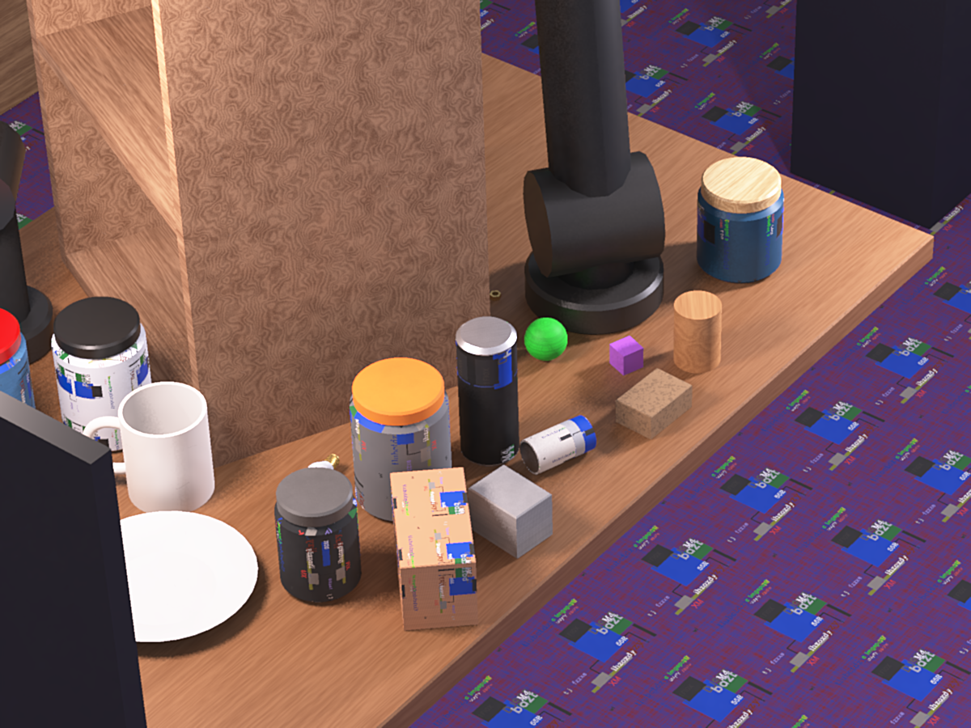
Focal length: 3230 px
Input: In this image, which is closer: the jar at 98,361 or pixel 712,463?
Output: jar at 98,361
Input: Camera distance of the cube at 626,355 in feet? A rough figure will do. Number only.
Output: 10
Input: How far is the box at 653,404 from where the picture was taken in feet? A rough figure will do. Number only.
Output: 10
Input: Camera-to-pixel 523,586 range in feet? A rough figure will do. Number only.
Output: 9
